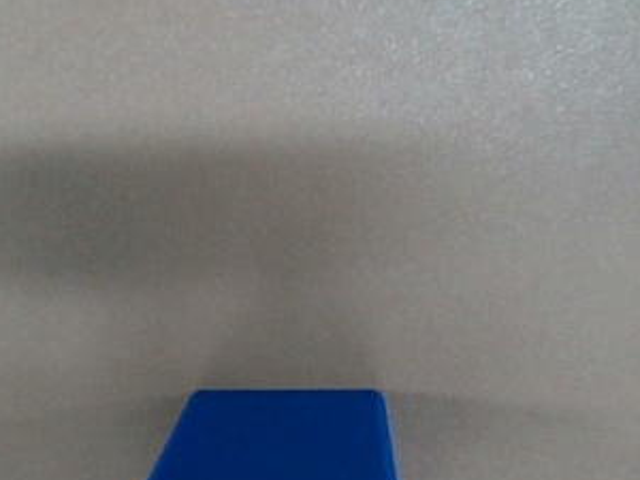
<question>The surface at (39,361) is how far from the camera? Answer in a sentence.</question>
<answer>Looking through the camera, the surface at (39,361) is about 187 mm away.</answer>
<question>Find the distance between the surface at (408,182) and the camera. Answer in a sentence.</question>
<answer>The surface at (408,182) appears at a camera distance of 180 mm.</answer>
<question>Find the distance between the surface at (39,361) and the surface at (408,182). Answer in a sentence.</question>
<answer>The straight-line distance between the surface at (39,361) and the surface at (408,182) is 93 mm.</answer>
